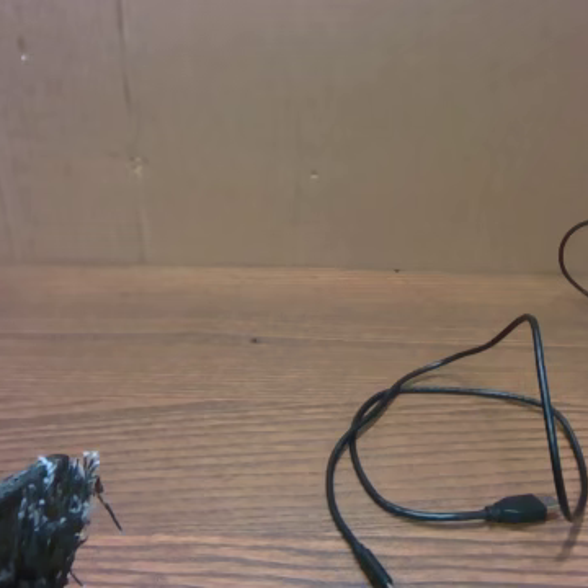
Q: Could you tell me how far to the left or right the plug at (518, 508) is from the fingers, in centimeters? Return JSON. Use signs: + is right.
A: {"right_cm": 9.4}
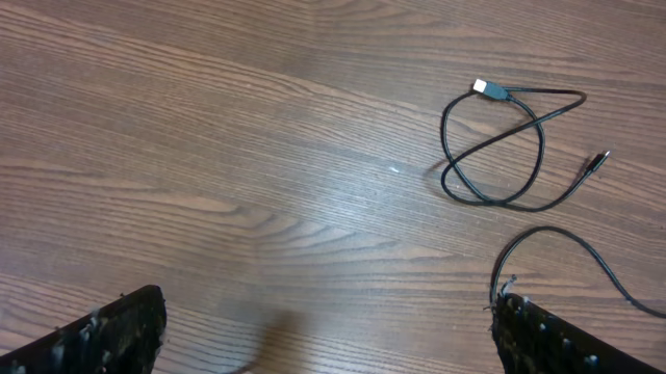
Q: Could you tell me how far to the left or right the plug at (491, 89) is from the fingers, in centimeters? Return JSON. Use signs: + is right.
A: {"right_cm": 18.9}
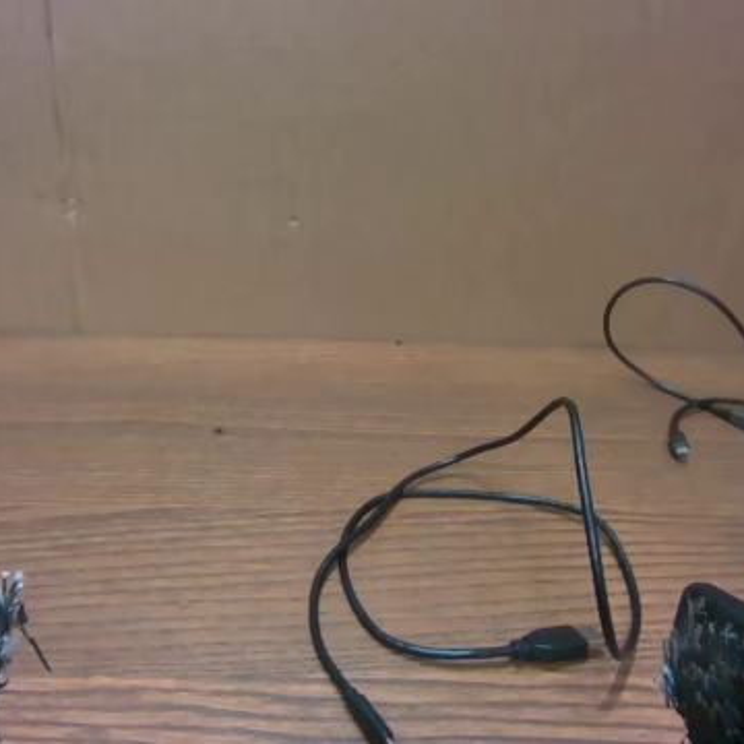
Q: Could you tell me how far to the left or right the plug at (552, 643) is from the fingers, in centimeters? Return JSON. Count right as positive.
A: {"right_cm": 9.4}
